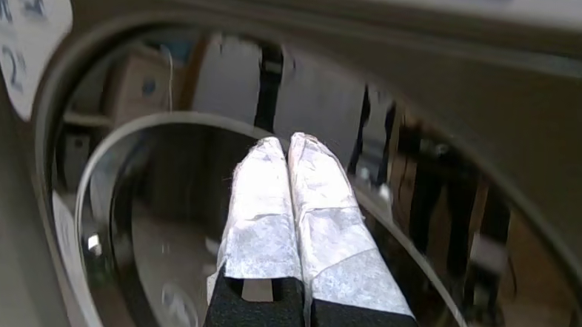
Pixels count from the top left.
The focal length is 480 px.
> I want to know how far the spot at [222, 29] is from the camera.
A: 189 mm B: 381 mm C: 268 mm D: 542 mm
C
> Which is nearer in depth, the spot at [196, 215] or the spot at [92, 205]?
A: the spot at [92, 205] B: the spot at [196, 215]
B
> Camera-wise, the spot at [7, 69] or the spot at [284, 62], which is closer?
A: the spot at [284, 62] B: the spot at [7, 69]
A
